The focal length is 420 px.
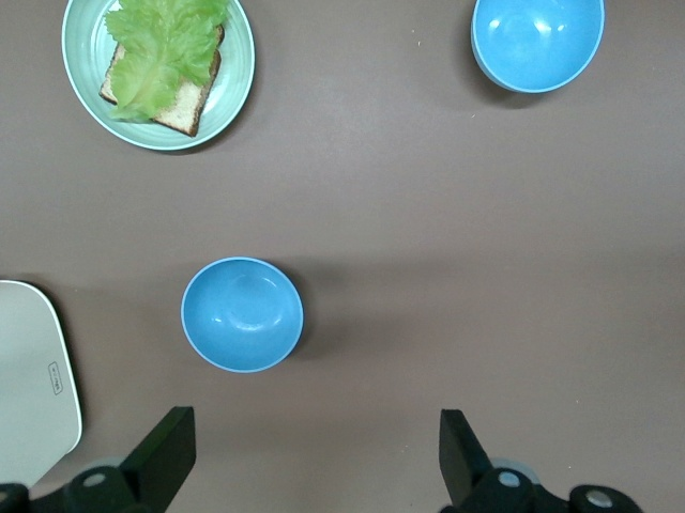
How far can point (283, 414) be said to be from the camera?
542 mm

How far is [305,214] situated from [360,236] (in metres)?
0.070

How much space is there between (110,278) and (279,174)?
24.4 cm

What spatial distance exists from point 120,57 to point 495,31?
0.401m

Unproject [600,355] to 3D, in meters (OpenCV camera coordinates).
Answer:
(0.332, 0.123, 0.535)

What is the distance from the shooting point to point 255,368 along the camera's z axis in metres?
0.473

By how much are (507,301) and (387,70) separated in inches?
12.35

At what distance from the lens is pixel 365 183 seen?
0.489m

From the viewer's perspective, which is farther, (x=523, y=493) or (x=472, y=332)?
(x=472, y=332)

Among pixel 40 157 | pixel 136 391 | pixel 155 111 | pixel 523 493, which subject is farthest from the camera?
pixel 136 391

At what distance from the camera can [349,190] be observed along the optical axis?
490mm

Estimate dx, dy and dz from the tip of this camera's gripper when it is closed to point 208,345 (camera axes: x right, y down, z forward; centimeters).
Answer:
(-14.8, 3.5, 31.2)

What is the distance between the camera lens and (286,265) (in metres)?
0.505

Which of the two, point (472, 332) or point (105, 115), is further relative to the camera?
point (472, 332)

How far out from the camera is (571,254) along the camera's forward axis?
1.670ft

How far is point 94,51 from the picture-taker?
44.8cm

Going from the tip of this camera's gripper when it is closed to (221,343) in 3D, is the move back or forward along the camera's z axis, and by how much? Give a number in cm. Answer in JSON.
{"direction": "forward", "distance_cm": 32.3}

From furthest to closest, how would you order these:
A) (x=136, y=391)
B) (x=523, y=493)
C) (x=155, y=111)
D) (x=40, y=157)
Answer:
(x=136, y=391) > (x=40, y=157) > (x=155, y=111) > (x=523, y=493)

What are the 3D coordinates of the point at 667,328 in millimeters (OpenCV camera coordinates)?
(414, 87, 530)

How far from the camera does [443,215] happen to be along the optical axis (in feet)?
1.633

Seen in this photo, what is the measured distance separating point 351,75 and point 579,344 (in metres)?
0.439

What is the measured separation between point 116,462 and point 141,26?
53.6 cm

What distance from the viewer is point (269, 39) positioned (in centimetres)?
45.8

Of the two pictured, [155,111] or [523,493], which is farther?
[155,111]

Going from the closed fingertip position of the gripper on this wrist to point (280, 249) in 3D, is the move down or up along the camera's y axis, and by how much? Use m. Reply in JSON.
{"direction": "up", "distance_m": 0.076}

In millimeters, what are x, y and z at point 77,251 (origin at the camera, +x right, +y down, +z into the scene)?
(-324, -11, 497)

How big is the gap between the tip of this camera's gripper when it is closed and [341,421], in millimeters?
409
